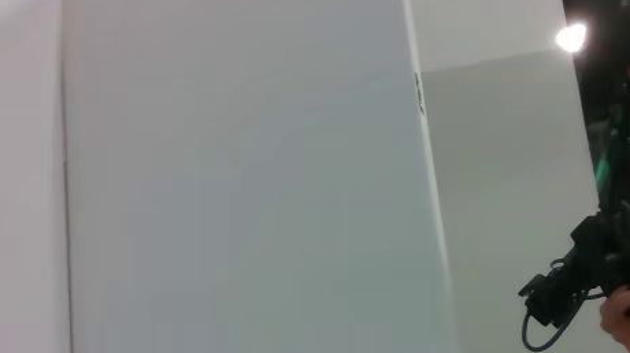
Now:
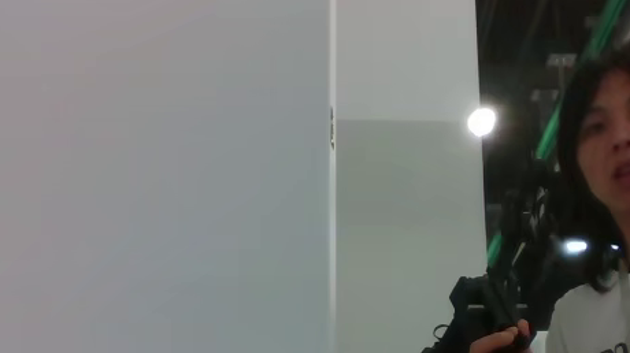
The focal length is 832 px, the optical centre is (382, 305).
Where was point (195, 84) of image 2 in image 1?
[279, 72]
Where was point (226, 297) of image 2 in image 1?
[342, 279]
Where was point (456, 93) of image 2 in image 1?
[541, 16]
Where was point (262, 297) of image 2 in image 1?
[376, 274]
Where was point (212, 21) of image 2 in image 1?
[286, 5]
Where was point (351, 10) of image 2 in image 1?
out of view
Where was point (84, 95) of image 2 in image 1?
[178, 103]
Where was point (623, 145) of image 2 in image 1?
out of view
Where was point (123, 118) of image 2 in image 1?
[218, 119]
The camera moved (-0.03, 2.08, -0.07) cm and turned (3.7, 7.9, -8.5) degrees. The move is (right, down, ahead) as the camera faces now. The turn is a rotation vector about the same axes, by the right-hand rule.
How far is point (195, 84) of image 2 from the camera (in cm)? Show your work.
Same point in image 1: (279, 72)
Lens distortion: small
With the camera's turn undone = (279, 72) rotated by (-3.7, -7.9, 8.5) degrees = (195, 103)
Parallax in y = 103 - 84 = 19 px
Pixels from centre = 103 - 305 = -202 px
Depth = (focal length * move down - pixels from centre * move ahead) / parallax = (832 * 2.08 - (-202) * (-0.07)) / 19 = (1730.56 - 14.14) / 19 = 1716.42 / 19 = 90.3 cm
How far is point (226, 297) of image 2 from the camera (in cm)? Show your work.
Same point in image 1: (342, 279)
Lens distortion: small
With the camera's turn undone = (342, 279) rotated by (-3.7, -7.9, 8.5) degrees = (226, 318)
Parallax in y = 318 - 297 = 21 px
Pixels from centre = 318 - 305 = 13 px
Depth = (focal length * move down - pixels from centre * move ahead) / parallax = (832 * 2.08 - 13 * (-0.07)) / 21 = (1730.56 - (-0.91)) / 21 = 1731.47 / 21 = 82.5 cm
